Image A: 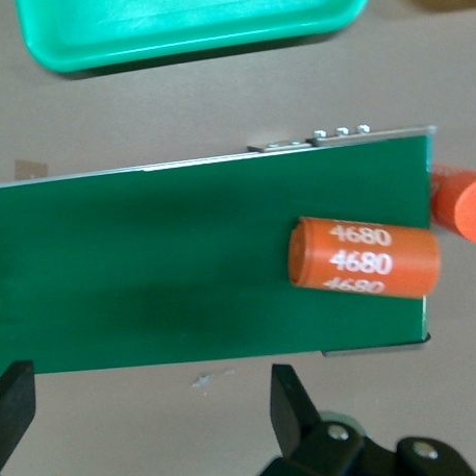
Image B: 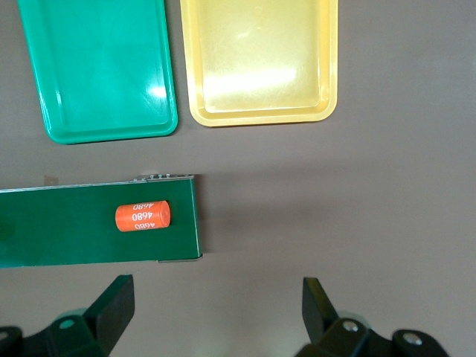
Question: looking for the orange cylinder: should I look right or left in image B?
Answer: left

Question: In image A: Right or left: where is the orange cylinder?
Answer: right

